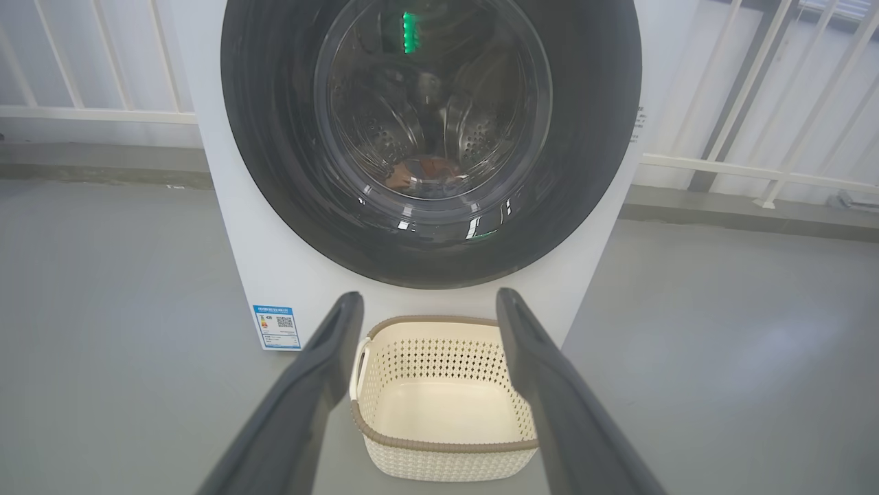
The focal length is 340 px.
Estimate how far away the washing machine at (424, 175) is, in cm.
45.9
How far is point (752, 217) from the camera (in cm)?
130.1
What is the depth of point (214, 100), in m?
0.386
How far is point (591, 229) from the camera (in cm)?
50.4
